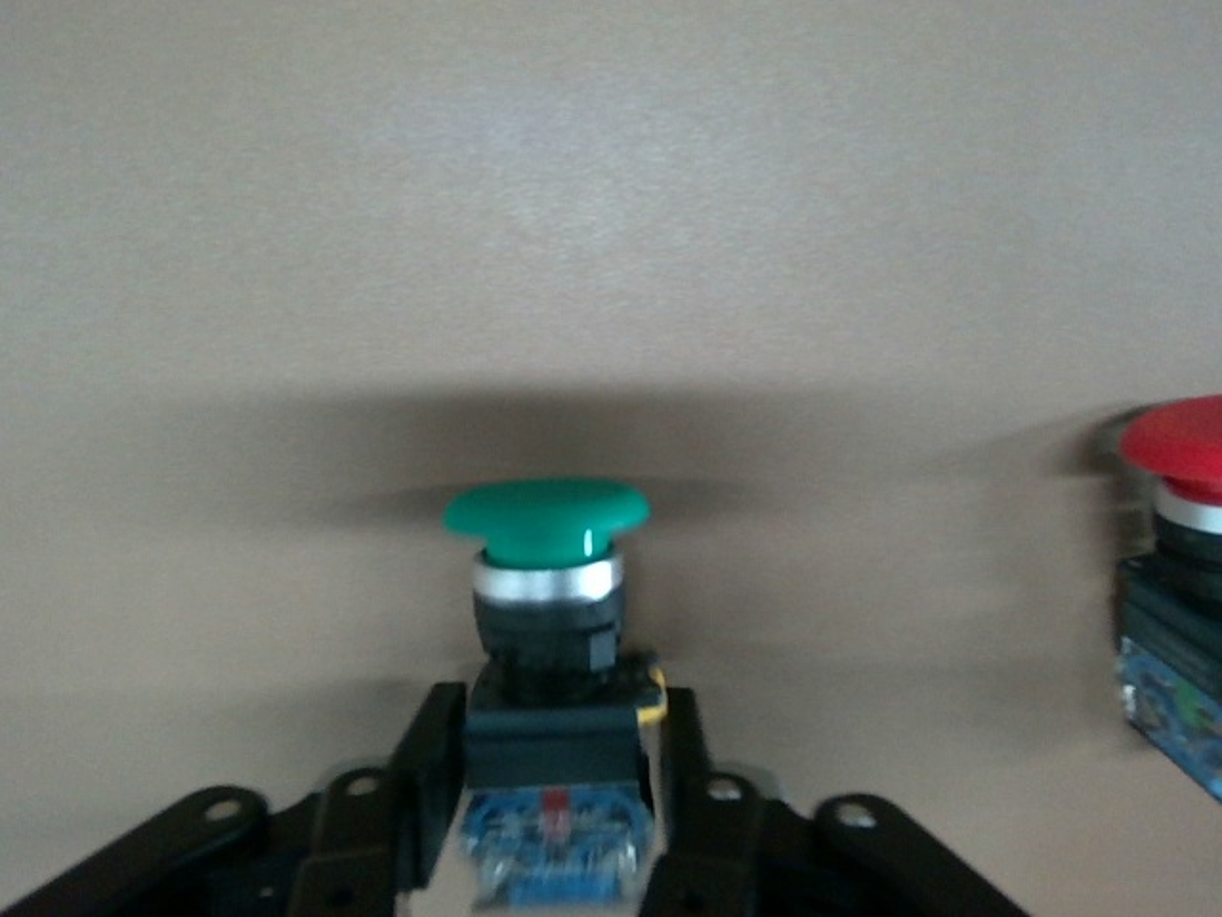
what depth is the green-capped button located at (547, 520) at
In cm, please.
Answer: The green-capped button located at (547, 520) sits about 14.0 cm away.
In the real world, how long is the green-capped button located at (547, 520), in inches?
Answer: I'd put the green-capped button located at (547, 520) at 1.5 in.
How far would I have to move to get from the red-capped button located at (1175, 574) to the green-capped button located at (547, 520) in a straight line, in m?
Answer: Roughly 0.125 m in a straight line.
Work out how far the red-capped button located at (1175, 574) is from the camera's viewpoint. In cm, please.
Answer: It's about 14.5 cm away.
